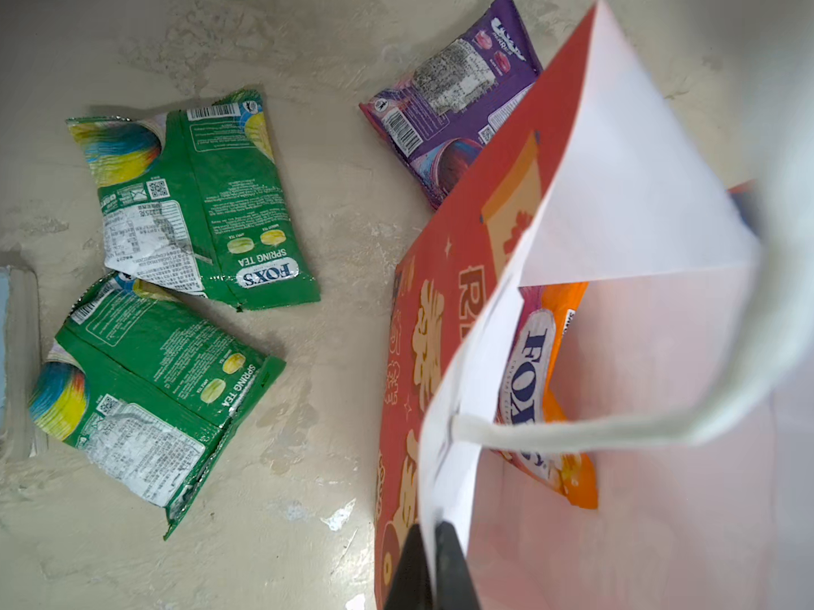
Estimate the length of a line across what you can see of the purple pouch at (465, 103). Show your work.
Actual size ≈ 15.0 cm
Edge pixels: (398, 156), (534, 51)
Size in pixels = √((534 - 398)² + (156 - 51)²) = 172 px
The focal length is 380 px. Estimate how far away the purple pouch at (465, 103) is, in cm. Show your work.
Depth = focal length × actual size / size in pixels = 380 × 15.0 / 172 = 33.1 cm
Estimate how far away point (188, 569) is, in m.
0.301
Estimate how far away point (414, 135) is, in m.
0.307
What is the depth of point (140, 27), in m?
0.306
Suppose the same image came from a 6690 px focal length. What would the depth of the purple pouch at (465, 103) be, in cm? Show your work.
Depth = focal length × actual size / size in pixels = 6690 × 15.0 / 172 = 583.4 cm
